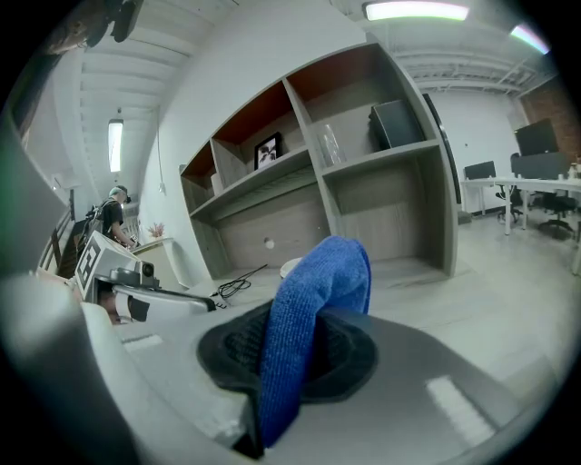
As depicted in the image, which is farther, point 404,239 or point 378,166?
point 404,239

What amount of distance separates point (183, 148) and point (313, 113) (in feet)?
3.392

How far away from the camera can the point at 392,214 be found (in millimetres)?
333

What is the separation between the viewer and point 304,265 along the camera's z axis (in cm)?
9.0

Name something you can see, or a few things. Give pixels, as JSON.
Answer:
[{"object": "cloth", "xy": [312, 309]}]

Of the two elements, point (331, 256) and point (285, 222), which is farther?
point (285, 222)

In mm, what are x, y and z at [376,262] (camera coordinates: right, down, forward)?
(261, 93, 374)

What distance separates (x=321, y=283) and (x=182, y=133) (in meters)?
1.371

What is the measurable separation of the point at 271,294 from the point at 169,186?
4.873 feet

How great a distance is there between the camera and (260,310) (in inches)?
3.38

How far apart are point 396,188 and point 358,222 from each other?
0.147 metres

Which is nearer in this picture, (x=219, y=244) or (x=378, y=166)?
(x=378, y=166)

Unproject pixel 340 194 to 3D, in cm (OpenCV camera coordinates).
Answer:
(14.8, -11.0, 38.6)

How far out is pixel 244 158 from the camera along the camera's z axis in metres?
0.507

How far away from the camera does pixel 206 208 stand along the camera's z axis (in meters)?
0.533

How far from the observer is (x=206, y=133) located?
0.634 m

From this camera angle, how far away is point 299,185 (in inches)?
16.64

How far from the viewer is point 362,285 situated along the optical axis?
0.100 meters
